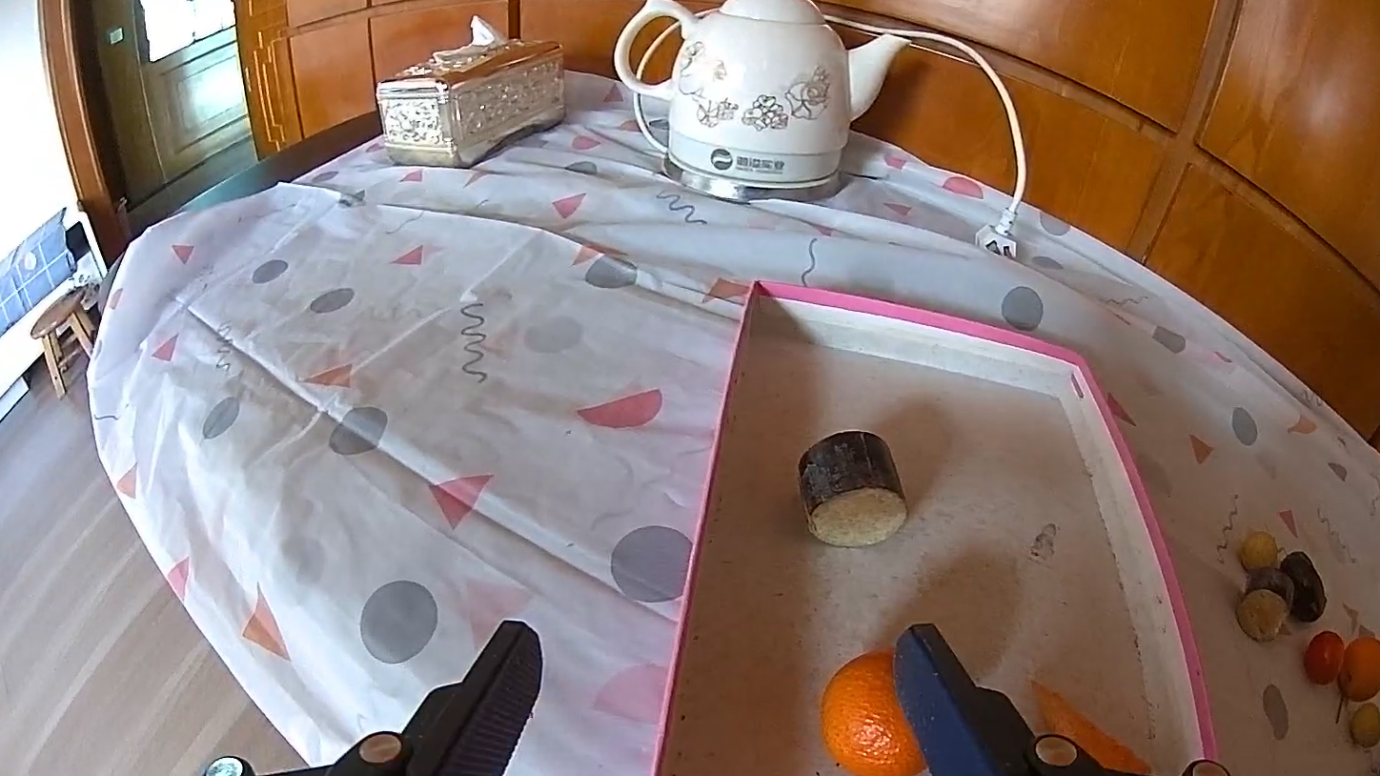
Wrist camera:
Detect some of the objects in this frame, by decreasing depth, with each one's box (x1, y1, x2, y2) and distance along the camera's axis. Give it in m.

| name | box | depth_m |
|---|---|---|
| silver tissue box | [376, 18, 565, 167] | 0.405 |
| dark cylindrical yam piece | [799, 431, 906, 547] | 0.186 |
| orange carrot piece | [1030, 681, 1150, 774] | 0.161 |

